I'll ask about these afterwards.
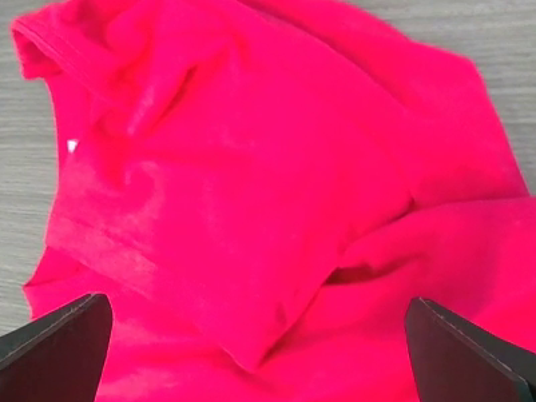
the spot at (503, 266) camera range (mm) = 194
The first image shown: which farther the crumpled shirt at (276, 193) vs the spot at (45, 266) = spot at (45, 266)
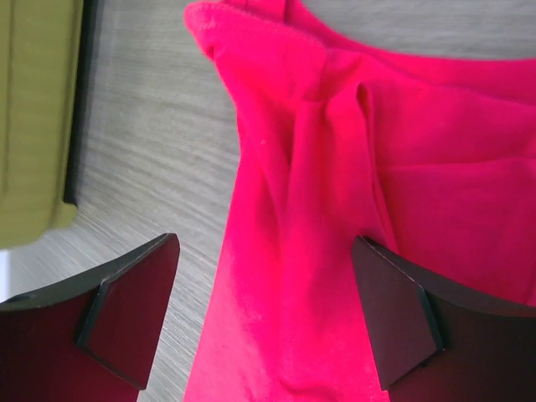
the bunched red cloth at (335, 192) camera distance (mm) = 144
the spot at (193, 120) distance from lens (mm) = 203
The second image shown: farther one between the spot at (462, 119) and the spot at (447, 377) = spot at (462, 119)
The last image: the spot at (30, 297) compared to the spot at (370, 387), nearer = spot at (30, 297)
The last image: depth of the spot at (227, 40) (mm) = 157
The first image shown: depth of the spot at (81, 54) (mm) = 268
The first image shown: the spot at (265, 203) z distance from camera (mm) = 266
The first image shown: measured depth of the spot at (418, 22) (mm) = 261
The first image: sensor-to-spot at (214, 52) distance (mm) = 268
